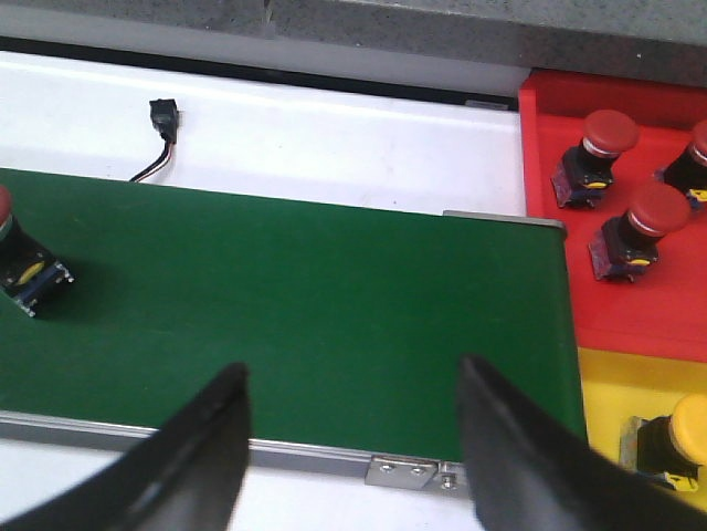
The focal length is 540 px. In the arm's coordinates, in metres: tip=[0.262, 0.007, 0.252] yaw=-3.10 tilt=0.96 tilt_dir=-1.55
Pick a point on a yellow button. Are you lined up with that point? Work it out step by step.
Yellow button: pixel (688, 423)
Going straight down, the gripper lands at: (356, 525)
Error right in the image ≈ 0.169 m
Error up in the image ≈ 0.045 m
Image right, in the arm's axes = (cos(yaw), sin(yaw)) = (cos(-3.10), sin(-3.10)) = (-0.999, -0.042)
Image up, in the arm's axes = (-sin(yaw), cos(yaw)) = (0.042, -0.999)
Move = error right * image right + error up * image up = 0.169 * (-0.999, -0.042) + 0.045 * (0.042, -0.999) = (-0.167, -0.052) m
New position = tip + move = (0.262, 0.007) + (-0.167, -0.052) = (0.095, -0.045) m
Length of the move = sqrt((-0.167)^2 + (-0.052)^2) = 0.175 m
Lined up (within 0.02 m)? 0.175 >= 0.02, so no
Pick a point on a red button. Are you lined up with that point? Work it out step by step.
Red button: pixel (610, 129)
Going straight down, the gripper lands at: (356, 525)
Error right in the image ≈ 0.177 m
Error up in the image ≈ 0.240 m
Image right, in the arm's axes = (cos(yaw), sin(yaw)) = (cos(-3.10), sin(-3.10)) = (-0.999, -0.042)
Image up, in the arm's axes = (-sin(yaw), cos(yaw)) = (0.042, -0.999)
Move = error right * image right + error up * image up = 0.177 * (-0.999, -0.042) + 0.240 * (0.042, -0.999) = (-0.167, -0.247) m
New position = tip + move = (0.262, 0.007) + (-0.167, -0.247) = (0.095, -0.240) m
Length of the move = sqrt((-0.167)^2 + (-0.247)^2) = 0.298 m
Lined up (within 0.02 m)? 0.298 >= 0.02, so no
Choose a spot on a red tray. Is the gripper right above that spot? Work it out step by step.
Red tray: pixel (654, 315)
Going straight down, the gripper lands at: (356, 525)
Error right in the image ≈ 0.213 m
Error up in the image ≈ 0.140 m
Image right, in the arm's axes = (cos(yaw), sin(yaw)) = (cos(-3.10), sin(-3.10)) = (-0.999, -0.042)
Image up, in the arm's axes = (-sin(yaw), cos(yaw)) = (0.042, -0.999)
Move = error right * image right + error up * image up = 0.213 * (-0.999, -0.042) + 0.140 * (0.042, -0.999) = (-0.207, -0.149) m
New position = tip + move = (0.262, 0.007) + (-0.207, -0.149) = (0.055, -0.142) m
Length of the move = sqrt((-0.207)^2 + (-0.149)^2) = 0.255 m
Lined up (within 0.02 m)? 0.255 >= 0.02, so no
